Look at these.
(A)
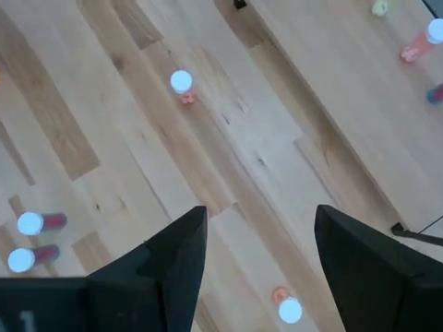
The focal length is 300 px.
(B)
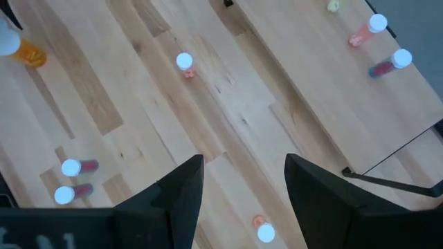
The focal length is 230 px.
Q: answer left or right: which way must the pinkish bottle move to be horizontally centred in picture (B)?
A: left
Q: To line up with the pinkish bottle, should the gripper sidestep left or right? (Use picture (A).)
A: right
